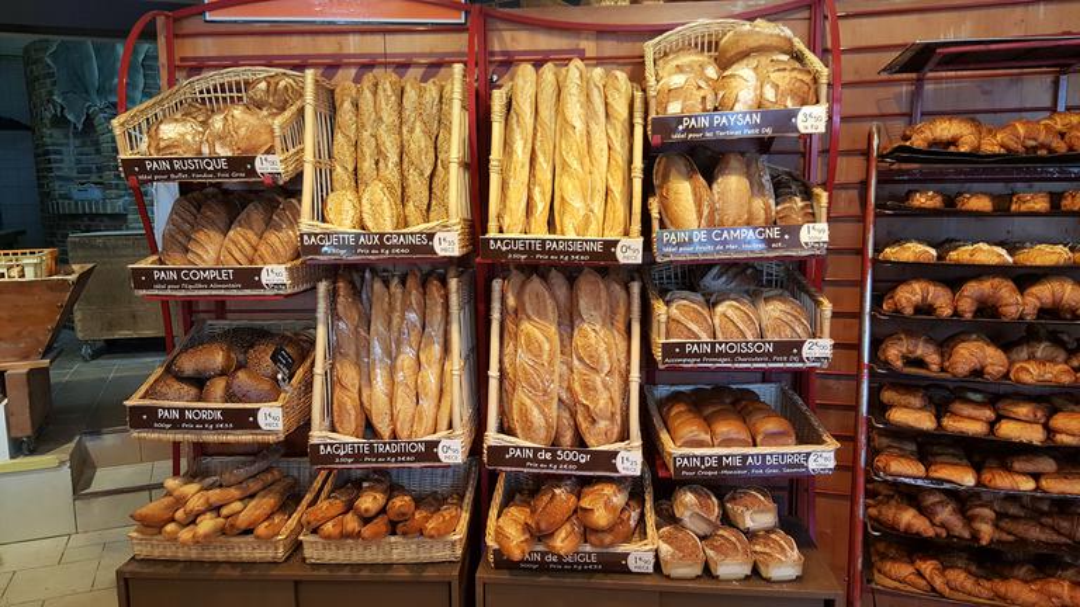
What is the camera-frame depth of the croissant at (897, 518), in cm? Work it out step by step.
Edges: (867, 503), (936, 531)
Real size across the view ≈ 29.2 cm
Size in the image = sqrt((936 - 867)^2 + (531 - 503)^2) = 74 px
Focal length ≈ 640 px
Distance = focal length * real size / size in the image = 640 * 29.2 / 74 = 252.5 cm
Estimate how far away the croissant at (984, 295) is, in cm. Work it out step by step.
Edges: (954, 297), (1023, 300)
Real size across the view ≈ 25.4 cm
Size in the image = sqrt((1023 - 954)^2 + (300 - 297)^2) = 69 px
Distance = focal length * real size / size in the image = 640 * 25.4 / 69 = 235.6 cm
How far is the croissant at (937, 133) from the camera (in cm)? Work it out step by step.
Edges: (904, 131), (983, 136)
Real size across the view ≈ 28.8 cm
Size in the image = sqrt((983 - 904)^2 + (136 - 131)^2) = 79 px
Distance = focal length * real size / size in the image = 640 * 28.8 / 79 = 233.3 cm
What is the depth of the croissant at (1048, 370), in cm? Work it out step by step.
Edges: (1008, 372), (1079, 375)
Real size across the view ≈ 25.8 cm
Size in the image = sqrt((1079 - 1008)^2 + (375 - 372)^2) = 71 px
Distance = focal length * real size / size in the image = 640 * 25.8 / 71 = 232.6 cm
